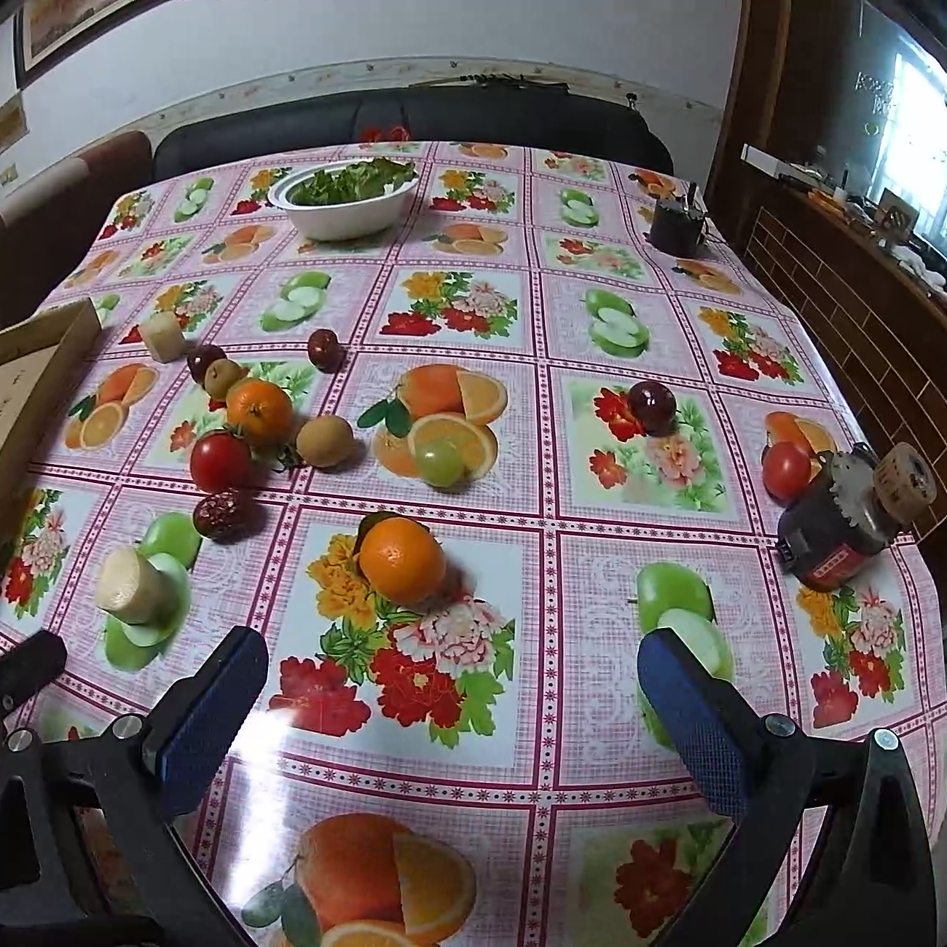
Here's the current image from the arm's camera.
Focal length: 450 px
Prompt: The location of the tomato at (x=221, y=458): how do I move the green grape at (x=440, y=462) there, using the camera's left/right, up/down and forward/back? Report lengths in centimeters. Positive means right and up and forward. Answer in JSON.
Response: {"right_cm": -10.4, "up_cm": 0.2, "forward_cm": -1.3}

Prompt: Would the green grape at (x=440, y=462) be too wide to fit between fingers spread 3.7 cm apart? Answer in JSON.
Response: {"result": false}

